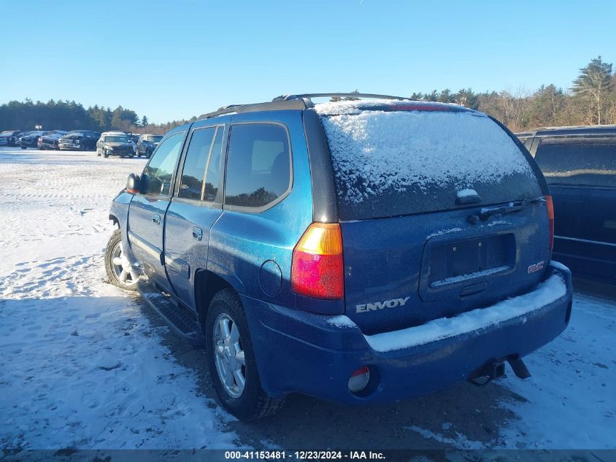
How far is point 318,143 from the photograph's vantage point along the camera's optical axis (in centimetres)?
225

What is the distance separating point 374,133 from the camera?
2.38 meters

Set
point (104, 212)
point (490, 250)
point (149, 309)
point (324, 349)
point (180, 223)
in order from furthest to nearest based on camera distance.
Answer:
1. point (104, 212)
2. point (149, 309)
3. point (180, 223)
4. point (490, 250)
5. point (324, 349)

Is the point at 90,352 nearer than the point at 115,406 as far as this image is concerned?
No

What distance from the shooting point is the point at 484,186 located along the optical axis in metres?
2.58

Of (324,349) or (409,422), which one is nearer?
(324,349)

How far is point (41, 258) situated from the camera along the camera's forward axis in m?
6.26

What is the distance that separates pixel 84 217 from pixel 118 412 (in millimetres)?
7745

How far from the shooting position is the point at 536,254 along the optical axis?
280 cm

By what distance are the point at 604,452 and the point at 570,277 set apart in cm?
104

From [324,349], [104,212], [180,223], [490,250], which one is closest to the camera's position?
[324,349]

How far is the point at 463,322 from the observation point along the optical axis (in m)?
2.33

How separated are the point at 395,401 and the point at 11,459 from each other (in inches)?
84.7

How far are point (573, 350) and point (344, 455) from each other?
2419mm

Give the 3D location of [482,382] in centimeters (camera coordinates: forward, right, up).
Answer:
(253, 101, -88)

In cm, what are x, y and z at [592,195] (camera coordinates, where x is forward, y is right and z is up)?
(477, 311, 39)

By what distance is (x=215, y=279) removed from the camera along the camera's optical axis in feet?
9.74

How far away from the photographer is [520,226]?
8.72ft

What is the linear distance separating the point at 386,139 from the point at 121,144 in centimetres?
3384

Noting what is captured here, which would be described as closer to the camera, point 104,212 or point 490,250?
point 490,250

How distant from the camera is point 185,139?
3.73 m

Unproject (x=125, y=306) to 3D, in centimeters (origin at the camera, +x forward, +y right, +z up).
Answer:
(469, -196, -82)

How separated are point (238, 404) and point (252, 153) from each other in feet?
5.18
